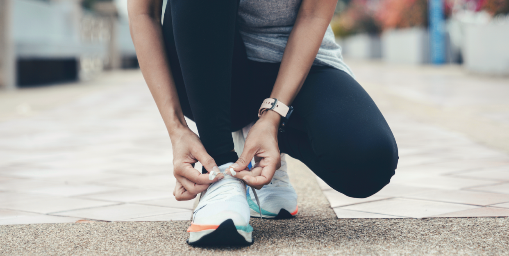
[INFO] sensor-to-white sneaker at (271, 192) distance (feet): 4
